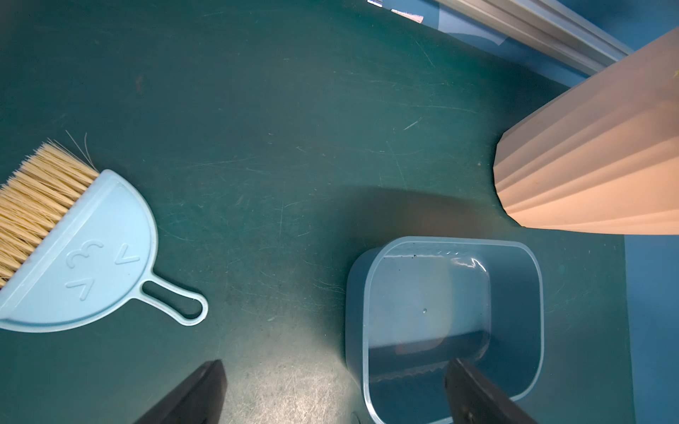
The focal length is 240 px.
Aiming the end effector at the peach flowerpot at <588, 164> requires, in the camera image, a move up.
The forward distance from the fingertips along the approach axis to the peach flowerpot at <588, 164> is 18.1 centimetres.
Taken left-right from the claw, the peach flowerpot at <588, 164> is located 26.0 centimetres right.
